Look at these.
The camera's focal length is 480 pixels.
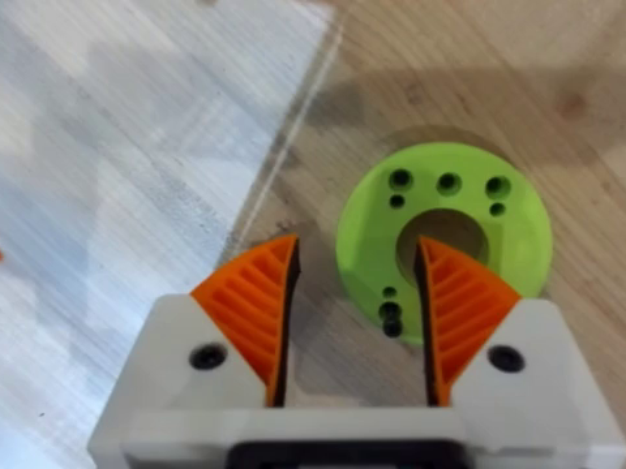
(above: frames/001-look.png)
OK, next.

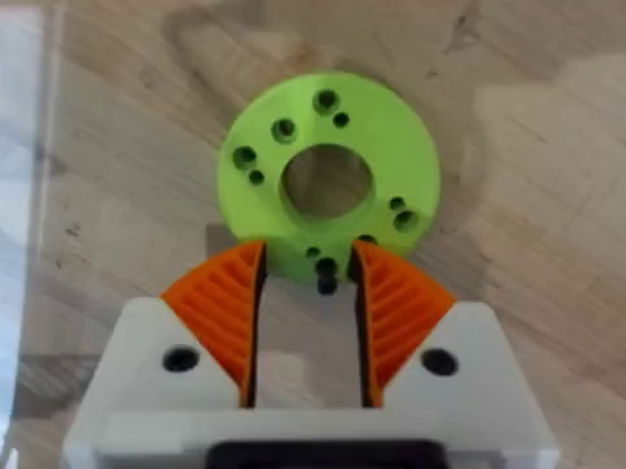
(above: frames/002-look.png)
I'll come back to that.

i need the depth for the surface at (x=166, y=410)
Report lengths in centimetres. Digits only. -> 12.4
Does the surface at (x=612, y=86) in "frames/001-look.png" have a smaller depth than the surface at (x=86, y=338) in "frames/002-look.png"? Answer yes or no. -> Yes.
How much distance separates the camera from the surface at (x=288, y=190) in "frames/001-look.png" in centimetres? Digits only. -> 22.2
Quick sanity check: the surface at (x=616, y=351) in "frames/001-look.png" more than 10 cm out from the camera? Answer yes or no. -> Yes.
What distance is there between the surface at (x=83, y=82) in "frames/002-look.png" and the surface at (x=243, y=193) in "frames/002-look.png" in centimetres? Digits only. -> 8.3
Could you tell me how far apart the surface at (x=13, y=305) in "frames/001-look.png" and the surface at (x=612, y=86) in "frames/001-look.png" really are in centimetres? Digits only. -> 30.7
